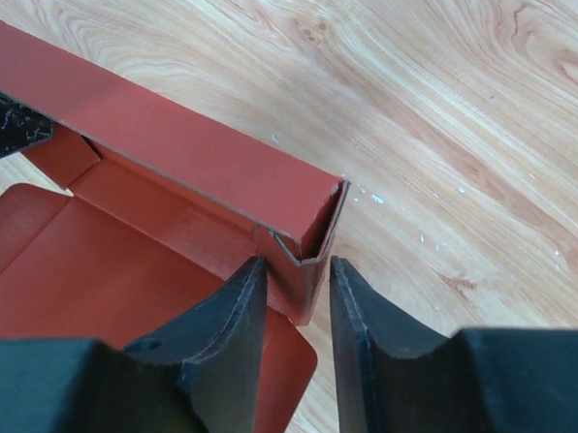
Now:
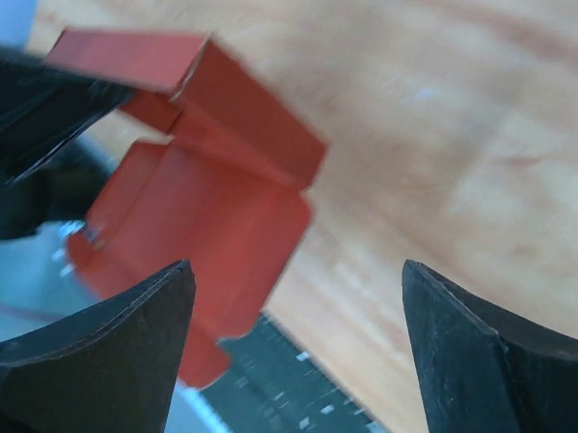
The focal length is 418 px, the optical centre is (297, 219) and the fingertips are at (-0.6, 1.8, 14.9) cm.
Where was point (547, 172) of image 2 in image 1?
[483, 299]
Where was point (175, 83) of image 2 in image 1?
[299, 236]
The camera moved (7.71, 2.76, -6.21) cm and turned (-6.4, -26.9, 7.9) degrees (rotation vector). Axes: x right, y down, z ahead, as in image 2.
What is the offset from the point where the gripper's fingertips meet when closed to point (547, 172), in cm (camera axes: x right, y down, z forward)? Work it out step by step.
In image 1: (483, 299)
Lens distortion: small
Corrected for the turn = (483, 299) rotated by (6.4, 26.9, -7.9) degrees = (816, 220)
Shift in x = 816 − 547 = 269 px
Pixels from centre = 816 − 297 = 519 px
Depth = (focal length × move right − pixels from centre × move ahead) ÷ shift = (418 × 7.71 − 519 × (-6.21)) ÷ 269 = (3222.78 − (-3222.99)) ÷ 269 = 6445.77 ÷ 269 = 24.0 cm
Right of the camera ≈ 14.6 cm
Down from the camera ≈ -2.7 cm
From the fingertips = (right, down, depth) − fingertips = (14.6, -2.7, 24.0) − (-0.6, 1.8, 14.9) = (15.2, -4.5, 9.1) cm
Between the fingers? no
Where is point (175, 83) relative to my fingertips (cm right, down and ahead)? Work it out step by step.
In image 1: (299, 236)
Lens distortion: small
Corrected for the turn = (299, 236) rotated by (6.4, 26.9, -7.9) degrees = (511, 172)
Shift in x = 511 − 175 = 336 px
Pixels from centre = 511 − 297 = 214 px
Depth = (focal length × move right − pixels from centre × move ahead) ÷ shift = (418 × 7.71 − 214 × (-6.21)) ÷ 336 = (3222.78 − (-1328.94)) ÷ 336 = 4551.72 ÷ 336 = 13.5 cm
Right of the camera = (x − centre x) × depth ÷ focal length = (175 − 297) × 13.5 ÷ 418 = -3.9 cm
Down from the camera = (y − centre y) × depth ÷ focal length = (83 − 219) × 13.5 ÷ 418 = -4.4 cm
From the fingertips = (right, down, depth) − fingertips = (-3.9, -4.4, 13.5) − (-0.6, 1.8, 14.9) = (-3.3, -6.2, -1.4) cm
Between the fingers? no
